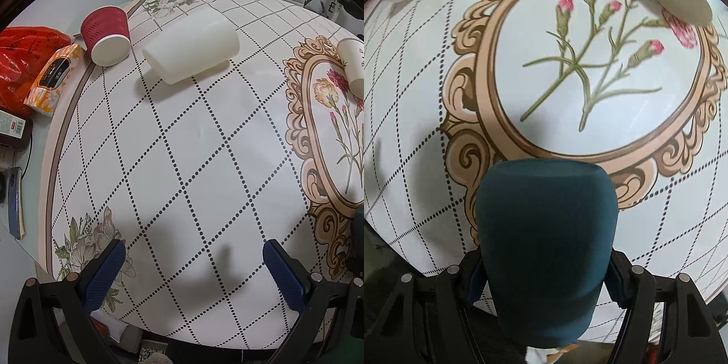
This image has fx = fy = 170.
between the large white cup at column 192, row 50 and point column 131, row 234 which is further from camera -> It's point column 131, row 234.
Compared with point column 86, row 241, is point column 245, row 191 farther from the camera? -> No.
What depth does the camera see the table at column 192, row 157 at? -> 26.8 cm from the camera.
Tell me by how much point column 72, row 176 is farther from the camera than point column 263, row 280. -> Just about 9.4 cm.
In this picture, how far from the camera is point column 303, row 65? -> It's about 24.0 cm away.
